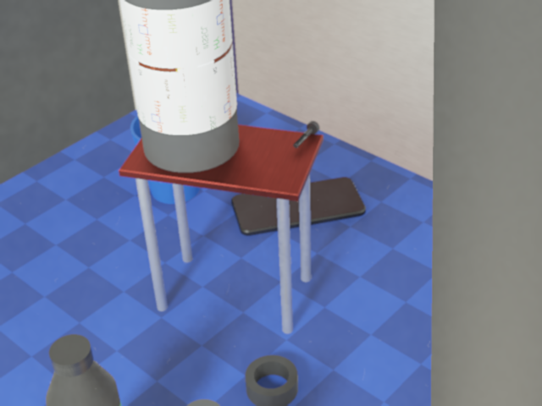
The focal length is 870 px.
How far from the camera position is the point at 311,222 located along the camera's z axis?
3.210ft

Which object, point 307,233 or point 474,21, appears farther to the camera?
point 307,233

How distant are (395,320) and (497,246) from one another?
0.596 m

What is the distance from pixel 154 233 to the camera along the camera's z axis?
82.4 centimetres

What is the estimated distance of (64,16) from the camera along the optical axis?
126.0 cm

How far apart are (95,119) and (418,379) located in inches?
30.51

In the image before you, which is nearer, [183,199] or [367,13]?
[183,199]

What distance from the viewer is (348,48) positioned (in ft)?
10.379

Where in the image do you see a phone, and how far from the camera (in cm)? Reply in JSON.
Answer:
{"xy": [323, 206], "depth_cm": 99.4}

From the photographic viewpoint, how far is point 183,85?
0.714 metres

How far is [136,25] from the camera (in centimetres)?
69.1

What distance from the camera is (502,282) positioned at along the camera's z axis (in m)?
0.285

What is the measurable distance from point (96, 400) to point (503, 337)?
16.18 inches

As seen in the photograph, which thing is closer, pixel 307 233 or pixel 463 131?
pixel 463 131

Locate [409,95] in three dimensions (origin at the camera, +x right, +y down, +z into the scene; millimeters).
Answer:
(461, -359, 2896)

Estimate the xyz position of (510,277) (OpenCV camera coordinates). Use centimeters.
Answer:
(7.8, 2.4, 28.2)

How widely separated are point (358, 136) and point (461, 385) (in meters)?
2.408

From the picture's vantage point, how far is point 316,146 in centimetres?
79.2
